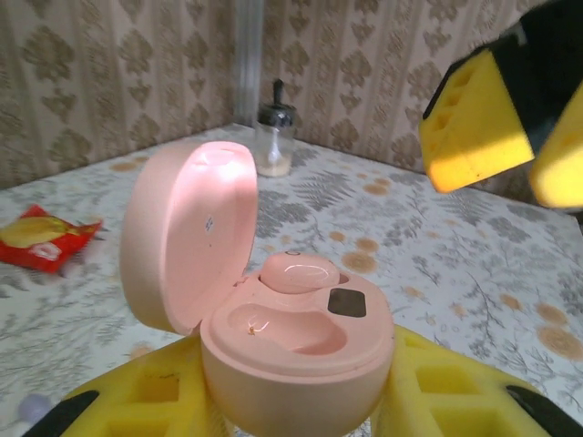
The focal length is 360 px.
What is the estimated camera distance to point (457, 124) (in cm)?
15.2

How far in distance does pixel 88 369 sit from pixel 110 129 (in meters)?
0.453

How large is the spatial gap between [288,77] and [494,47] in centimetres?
69.1

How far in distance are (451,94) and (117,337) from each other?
28.9 cm

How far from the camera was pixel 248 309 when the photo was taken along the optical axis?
0.077 meters

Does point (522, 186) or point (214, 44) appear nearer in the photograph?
point (522, 186)

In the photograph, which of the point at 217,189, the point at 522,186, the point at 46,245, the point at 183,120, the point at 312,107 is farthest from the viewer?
the point at 312,107

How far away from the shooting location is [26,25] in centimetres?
44.6

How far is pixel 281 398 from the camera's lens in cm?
5.7

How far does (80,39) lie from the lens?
50.6 centimetres

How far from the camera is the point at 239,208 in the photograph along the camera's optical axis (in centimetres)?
10.3

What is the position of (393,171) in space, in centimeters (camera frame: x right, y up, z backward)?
(18.7, 9.0, -67.5)

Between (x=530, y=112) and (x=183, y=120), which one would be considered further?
(x=183, y=120)

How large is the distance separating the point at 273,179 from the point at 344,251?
21.2 cm

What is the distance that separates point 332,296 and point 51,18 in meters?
0.580

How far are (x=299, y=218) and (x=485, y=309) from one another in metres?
0.244

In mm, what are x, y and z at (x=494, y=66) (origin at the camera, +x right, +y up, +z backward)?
(88, 67, -155)

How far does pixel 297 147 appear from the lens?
736mm

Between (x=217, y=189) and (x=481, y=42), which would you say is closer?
(x=217, y=189)

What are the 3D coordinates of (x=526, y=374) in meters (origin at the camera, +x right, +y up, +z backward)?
(0.193, -0.129, -0.291)

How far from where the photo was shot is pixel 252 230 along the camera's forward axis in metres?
0.110

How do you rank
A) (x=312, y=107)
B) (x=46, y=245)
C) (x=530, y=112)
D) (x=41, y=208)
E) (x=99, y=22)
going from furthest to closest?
(x=312, y=107) > (x=99, y=22) > (x=41, y=208) > (x=46, y=245) > (x=530, y=112)

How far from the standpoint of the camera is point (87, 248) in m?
0.377
